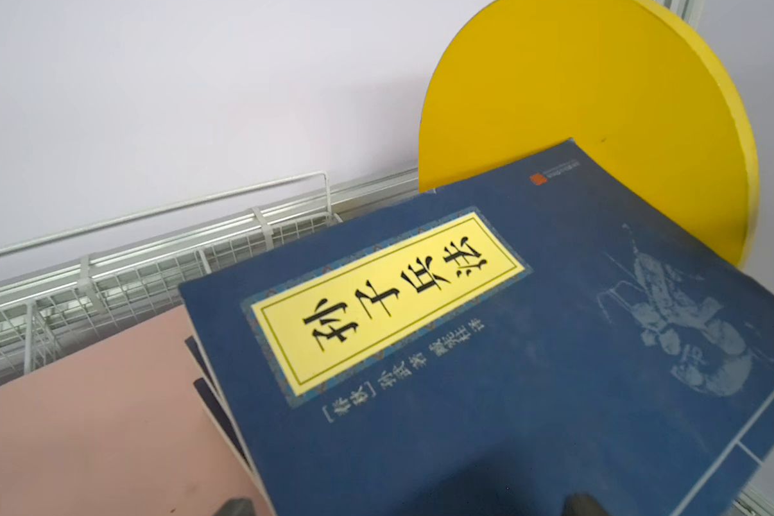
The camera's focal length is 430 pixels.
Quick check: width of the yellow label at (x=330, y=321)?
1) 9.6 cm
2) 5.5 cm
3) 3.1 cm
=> 3)
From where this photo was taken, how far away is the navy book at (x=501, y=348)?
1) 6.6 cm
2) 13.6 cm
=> 2)
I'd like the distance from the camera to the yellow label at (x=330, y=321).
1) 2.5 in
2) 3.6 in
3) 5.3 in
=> 3)
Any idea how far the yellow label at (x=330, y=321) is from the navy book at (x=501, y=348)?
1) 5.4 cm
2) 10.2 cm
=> 1)
